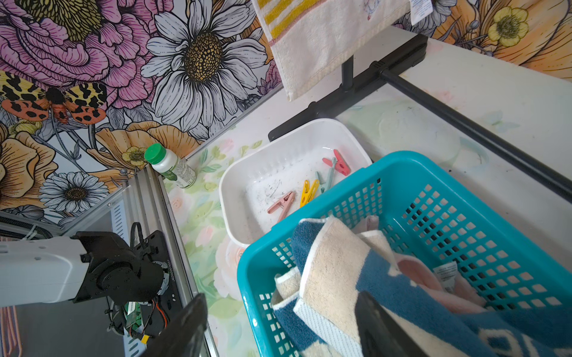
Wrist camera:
For the fingertips to be even with the cream-and-blue towel at (334, 266), the arm must advance 0.082 m.
The along-axis distance from the fingertips to the pink pin at (281, 204) works out to 0.256 m.
Distance from the claw tips to the yellow pin at (307, 192) is estimated at 0.279 m.
The TCP must translate sideways to align with the pink towel at (414, 272), by 0.150 m right.
Taken left-right from the claw, the cream-and-blue towel at (334, 266) is located 0.051 m right.
